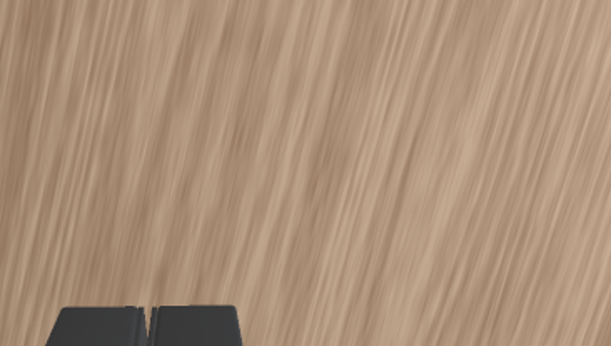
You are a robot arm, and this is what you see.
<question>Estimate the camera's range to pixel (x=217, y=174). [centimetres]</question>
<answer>20.7</answer>
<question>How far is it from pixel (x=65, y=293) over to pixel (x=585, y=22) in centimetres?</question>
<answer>10.8</answer>
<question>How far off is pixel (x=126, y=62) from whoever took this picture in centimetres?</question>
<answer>19.9</answer>
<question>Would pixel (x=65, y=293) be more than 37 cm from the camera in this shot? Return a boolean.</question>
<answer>false</answer>
